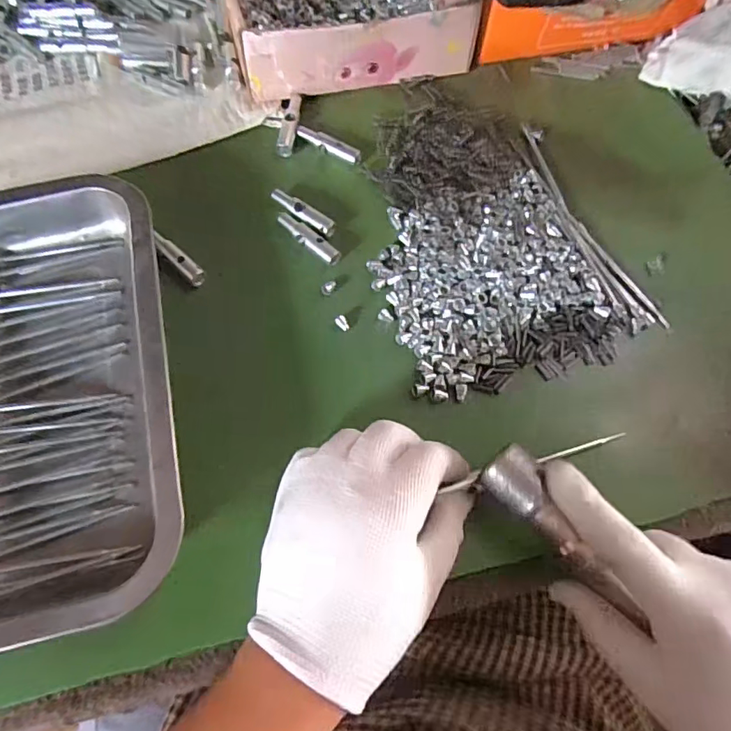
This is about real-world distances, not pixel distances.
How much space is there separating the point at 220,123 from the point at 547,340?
28.2cm

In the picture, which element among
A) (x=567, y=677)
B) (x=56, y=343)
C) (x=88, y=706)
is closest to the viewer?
(x=88, y=706)

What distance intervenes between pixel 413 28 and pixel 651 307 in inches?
10.01

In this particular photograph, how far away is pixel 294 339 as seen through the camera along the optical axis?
33.0cm

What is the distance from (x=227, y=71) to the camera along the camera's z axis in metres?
0.398

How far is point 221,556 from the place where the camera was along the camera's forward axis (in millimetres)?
278

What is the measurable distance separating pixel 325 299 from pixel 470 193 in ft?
0.421

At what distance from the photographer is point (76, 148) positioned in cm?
37.6

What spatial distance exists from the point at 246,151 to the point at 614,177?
0.271m

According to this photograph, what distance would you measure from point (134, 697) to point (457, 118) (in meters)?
0.413

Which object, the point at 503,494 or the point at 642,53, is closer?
the point at 503,494

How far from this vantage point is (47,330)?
1.073 feet

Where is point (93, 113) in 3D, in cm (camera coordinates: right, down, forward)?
(-20.5, -19.0, 39.2)

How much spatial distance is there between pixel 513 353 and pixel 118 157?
0.306 m

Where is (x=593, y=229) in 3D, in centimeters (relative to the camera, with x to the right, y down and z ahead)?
(15.9, -9.4, 36.1)

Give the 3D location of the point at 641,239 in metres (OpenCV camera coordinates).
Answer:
(0.189, -0.086, 0.355)

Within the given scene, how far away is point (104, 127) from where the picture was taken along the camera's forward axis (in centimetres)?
38.5

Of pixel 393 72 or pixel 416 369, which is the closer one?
pixel 416 369

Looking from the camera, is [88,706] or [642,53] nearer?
[88,706]

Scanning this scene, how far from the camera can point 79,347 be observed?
32.0 cm

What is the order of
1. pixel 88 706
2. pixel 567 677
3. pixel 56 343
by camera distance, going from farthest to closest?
1. pixel 567 677
2. pixel 56 343
3. pixel 88 706

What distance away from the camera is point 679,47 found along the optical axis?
1.263 ft

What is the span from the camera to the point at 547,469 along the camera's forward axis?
25.6cm
